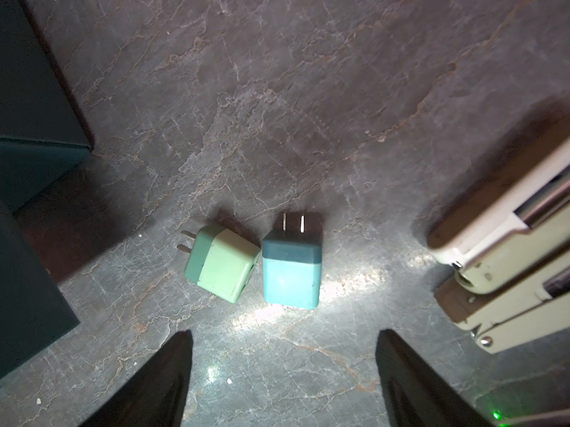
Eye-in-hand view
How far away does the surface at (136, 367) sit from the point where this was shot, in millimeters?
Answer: 240
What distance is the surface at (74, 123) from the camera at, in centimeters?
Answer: 19.5
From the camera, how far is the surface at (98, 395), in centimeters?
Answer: 25.8
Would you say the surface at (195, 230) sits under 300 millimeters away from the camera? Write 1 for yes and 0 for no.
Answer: 1
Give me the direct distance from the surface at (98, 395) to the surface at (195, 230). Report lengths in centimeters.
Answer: 21.9
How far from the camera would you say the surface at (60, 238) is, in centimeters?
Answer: 23.5
